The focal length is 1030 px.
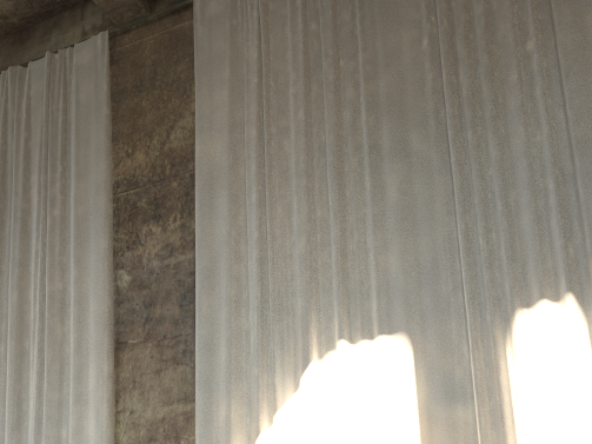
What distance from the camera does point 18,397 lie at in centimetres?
1024

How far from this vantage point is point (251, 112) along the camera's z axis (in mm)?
10383

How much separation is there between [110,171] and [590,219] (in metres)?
5.03

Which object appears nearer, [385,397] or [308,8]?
[385,397]

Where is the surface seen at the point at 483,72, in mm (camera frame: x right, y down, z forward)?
(1619, -1270, 9426)

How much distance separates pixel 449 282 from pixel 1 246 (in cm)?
515

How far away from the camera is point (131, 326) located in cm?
1020

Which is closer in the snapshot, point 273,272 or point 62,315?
point 273,272

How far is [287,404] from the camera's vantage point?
29.2 ft

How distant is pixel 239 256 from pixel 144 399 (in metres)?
1.65

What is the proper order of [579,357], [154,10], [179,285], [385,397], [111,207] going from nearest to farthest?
[579,357] → [385,397] → [179,285] → [111,207] → [154,10]

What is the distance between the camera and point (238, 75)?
10.7 metres

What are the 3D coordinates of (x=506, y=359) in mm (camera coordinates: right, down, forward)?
(1674, 1093, 8245)

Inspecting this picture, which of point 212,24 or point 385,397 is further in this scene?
point 212,24

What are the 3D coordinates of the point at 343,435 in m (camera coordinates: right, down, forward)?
(0.40, 1.76, 8.47)

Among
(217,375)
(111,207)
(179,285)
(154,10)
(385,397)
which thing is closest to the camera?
(385,397)

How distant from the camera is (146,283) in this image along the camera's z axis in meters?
10.3

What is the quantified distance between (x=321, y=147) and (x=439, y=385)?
2701 mm

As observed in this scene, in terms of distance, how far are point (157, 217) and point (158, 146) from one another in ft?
2.71

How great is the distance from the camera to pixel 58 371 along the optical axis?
10.2m

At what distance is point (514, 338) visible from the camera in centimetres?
824

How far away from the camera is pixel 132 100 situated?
1145 cm

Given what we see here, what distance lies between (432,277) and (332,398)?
132 cm
